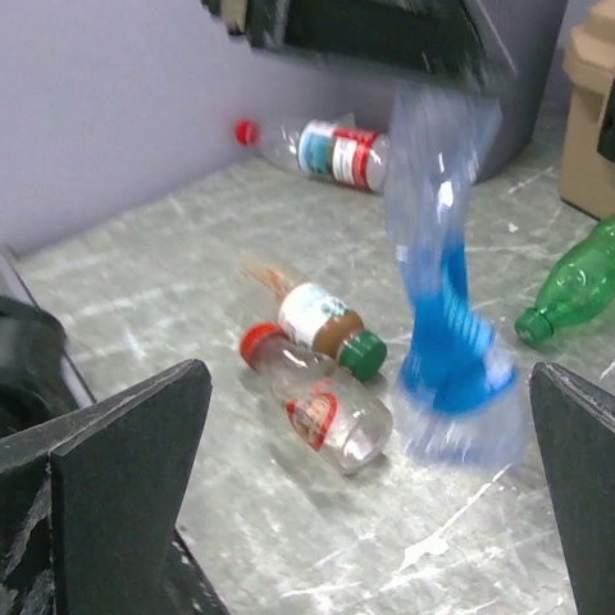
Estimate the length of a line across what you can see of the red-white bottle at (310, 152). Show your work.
True size ≈ 6.1 cm
Edges: (305, 173), (318, 121)
Size in pixels = √((318 − 305)² + (173 − 121)²) = 54 px
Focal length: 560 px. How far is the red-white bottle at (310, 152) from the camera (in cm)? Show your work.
Distance from the camera = focal length × true size / size in pixels = 560 × 6.1 / 54 = 63.3 cm
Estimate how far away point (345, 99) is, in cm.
79.5
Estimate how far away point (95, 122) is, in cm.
58.7
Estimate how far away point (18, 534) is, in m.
0.074
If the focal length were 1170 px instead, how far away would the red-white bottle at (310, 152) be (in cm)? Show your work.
Distance from the camera = focal length × true size / size in pixels = 1170 × 6.1 / 54 = 132.2 cm
